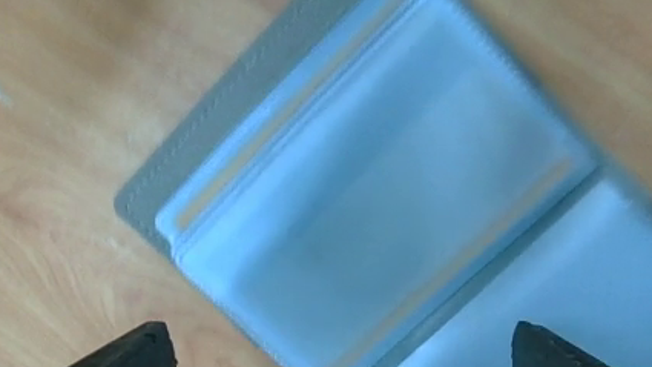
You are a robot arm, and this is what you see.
Is 2 cm more than the distance from the fingertips to the grey-blue bifold card holder at <378, 197>? (Y/N)
=> N.
